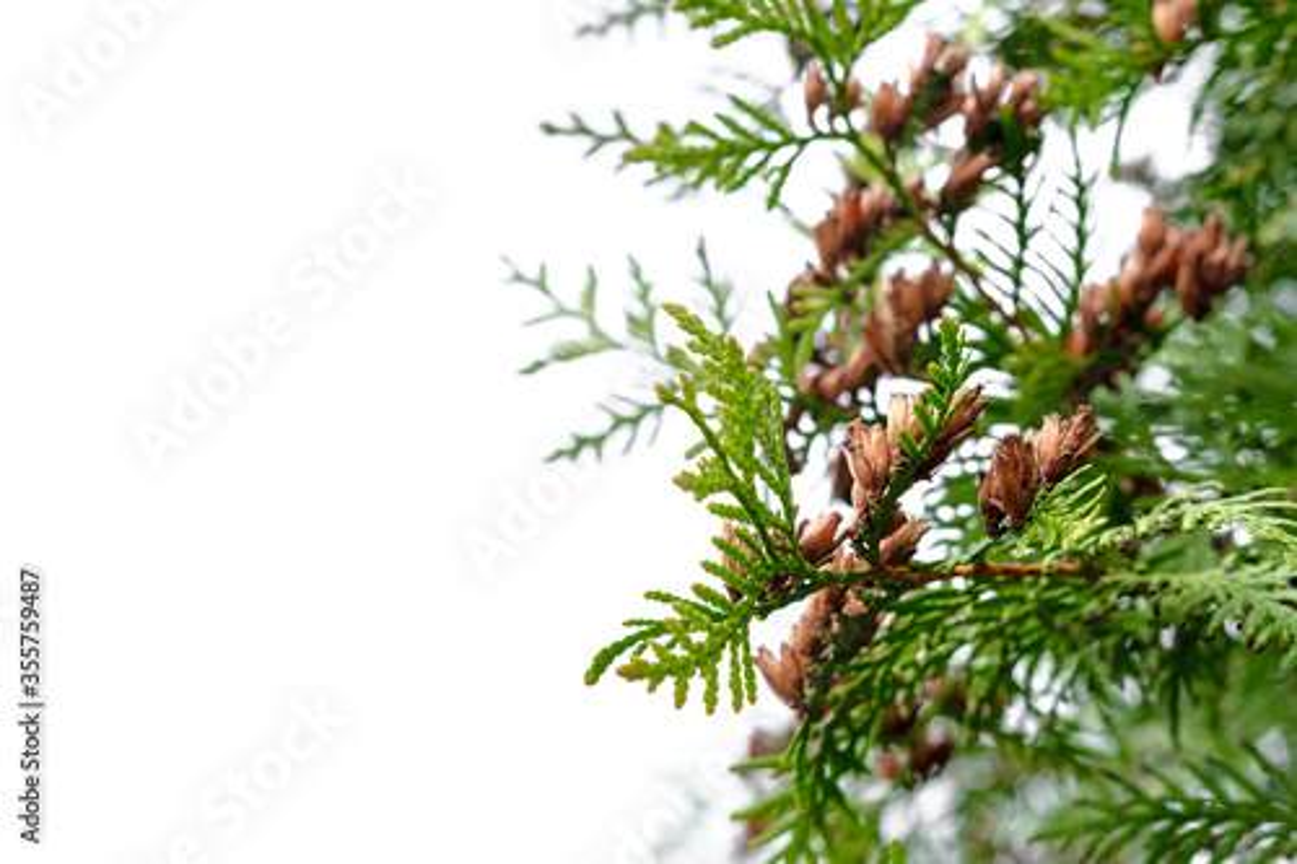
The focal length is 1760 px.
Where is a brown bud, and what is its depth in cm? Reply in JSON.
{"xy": [1010, 486], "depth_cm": 19.1}
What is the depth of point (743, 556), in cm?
18.9
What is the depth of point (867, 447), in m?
0.19
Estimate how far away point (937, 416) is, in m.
0.19
